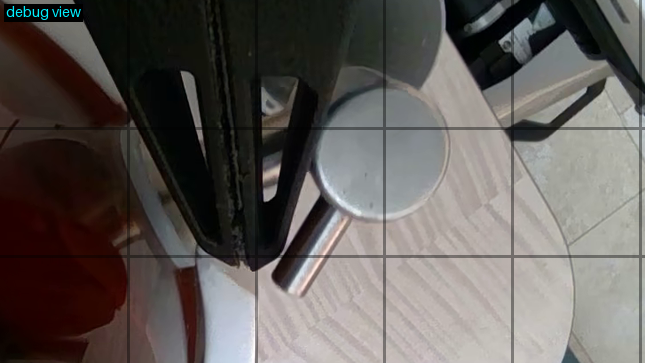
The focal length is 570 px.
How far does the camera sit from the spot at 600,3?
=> 0.44 m
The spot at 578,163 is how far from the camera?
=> 1.28 m
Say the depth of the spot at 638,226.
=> 1.36 m
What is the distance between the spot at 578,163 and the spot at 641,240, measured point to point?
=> 0.28 m
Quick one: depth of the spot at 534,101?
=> 0.96 m
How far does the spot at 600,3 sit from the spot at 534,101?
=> 0.54 m
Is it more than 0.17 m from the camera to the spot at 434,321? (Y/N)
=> Y
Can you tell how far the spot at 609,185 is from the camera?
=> 1.31 m
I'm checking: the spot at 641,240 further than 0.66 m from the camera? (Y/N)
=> Y
